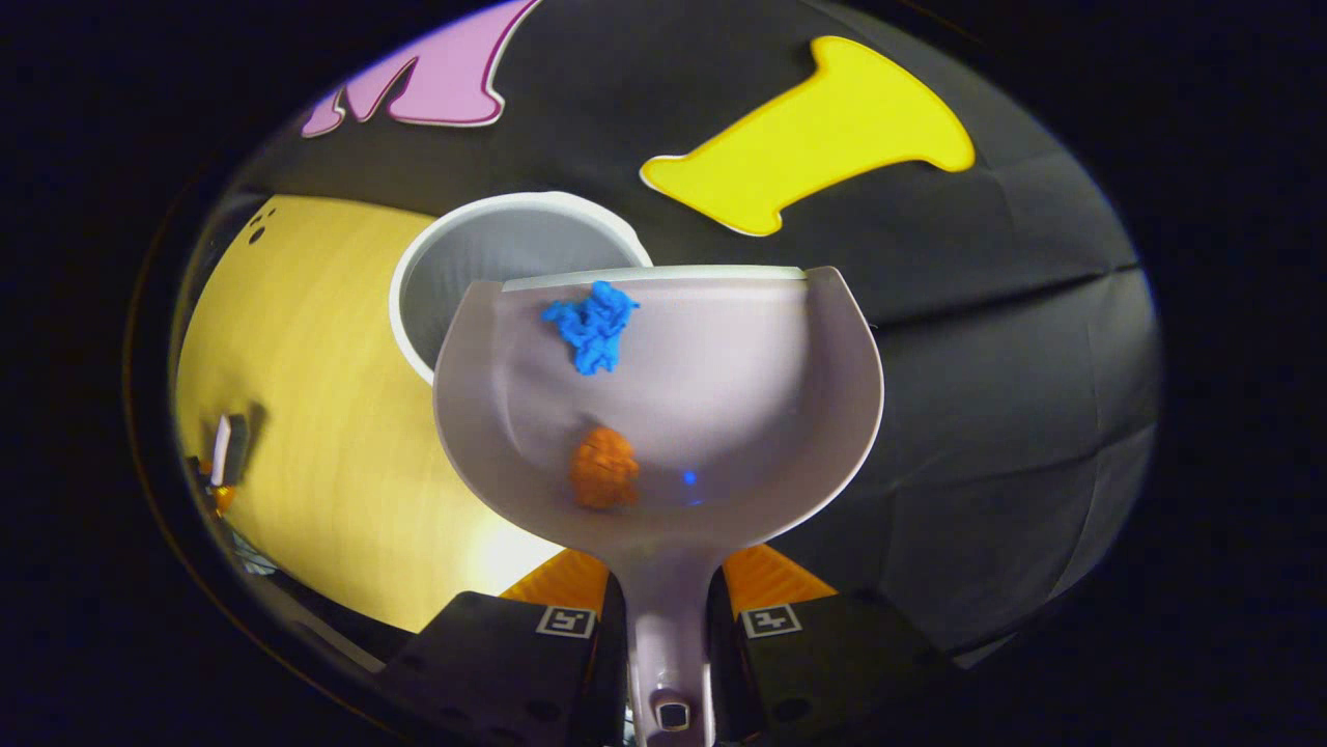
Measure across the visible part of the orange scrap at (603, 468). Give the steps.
Actual span ≈ 3.3 cm
Edge pixels: (570, 468), (639, 468)
Apparent span = 639 - 570 = 69 px
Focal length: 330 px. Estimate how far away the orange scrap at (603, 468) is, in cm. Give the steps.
Distance from the camera = focal length × actual span / apparent span = 330 × 3.3 / 69 = 15.8 cm
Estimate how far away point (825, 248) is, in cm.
31.7
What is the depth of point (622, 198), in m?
0.309
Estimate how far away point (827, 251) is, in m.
0.320
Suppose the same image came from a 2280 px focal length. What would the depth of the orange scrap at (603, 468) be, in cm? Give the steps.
Distance from the camera = focal length × actual span / apparent span = 2280 × 3.3 / 69 = 109.0 cm
